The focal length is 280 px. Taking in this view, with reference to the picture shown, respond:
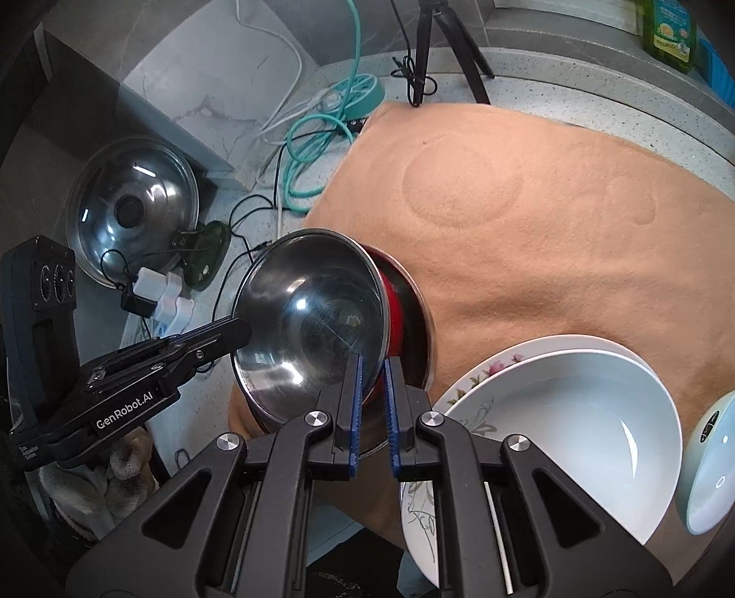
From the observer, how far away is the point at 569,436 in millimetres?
139

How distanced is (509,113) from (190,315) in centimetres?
55.4

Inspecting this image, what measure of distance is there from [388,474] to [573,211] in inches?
10.29

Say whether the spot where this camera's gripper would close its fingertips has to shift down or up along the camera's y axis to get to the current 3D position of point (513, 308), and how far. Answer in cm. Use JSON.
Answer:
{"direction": "up", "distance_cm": 2.4}

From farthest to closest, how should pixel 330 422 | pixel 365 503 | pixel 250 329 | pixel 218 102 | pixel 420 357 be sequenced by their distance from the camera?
pixel 218 102 > pixel 365 503 > pixel 250 329 > pixel 420 357 > pixel 330 422

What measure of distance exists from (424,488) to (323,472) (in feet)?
0.370

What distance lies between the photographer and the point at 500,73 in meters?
0.295

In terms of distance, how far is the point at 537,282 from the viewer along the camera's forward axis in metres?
0.183

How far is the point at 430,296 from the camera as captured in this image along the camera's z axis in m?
0.221

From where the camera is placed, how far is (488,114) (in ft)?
0.812

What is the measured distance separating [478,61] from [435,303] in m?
0.348

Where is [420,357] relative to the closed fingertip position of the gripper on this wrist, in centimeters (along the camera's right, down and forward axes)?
(2.4, -0.4, 0.6)

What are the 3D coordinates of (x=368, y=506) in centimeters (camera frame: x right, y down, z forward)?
(-0.1, 18.2, 19.0)

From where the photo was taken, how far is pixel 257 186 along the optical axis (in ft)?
1.482

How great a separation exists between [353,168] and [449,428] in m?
0.286

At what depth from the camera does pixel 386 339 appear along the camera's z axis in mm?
121

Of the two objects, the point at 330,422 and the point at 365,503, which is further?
the point at 365,503

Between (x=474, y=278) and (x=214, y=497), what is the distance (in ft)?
0.682

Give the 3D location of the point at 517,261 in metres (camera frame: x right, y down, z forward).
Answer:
(0.113, -0.023, 0.195)

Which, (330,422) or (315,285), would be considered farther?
(315,285)

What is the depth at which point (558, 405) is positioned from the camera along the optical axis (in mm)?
147

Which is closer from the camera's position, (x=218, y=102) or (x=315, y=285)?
(x=315, y=285)

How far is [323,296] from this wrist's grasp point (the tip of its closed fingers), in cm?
6.9

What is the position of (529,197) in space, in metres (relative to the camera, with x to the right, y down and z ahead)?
(0.137, -0.080, 0.205)

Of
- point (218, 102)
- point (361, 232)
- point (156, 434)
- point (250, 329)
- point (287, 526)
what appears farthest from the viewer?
point (156, 434)

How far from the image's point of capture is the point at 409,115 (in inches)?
11.71

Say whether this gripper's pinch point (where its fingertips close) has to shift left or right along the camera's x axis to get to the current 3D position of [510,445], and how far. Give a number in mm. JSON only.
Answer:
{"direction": "right", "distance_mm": 39}
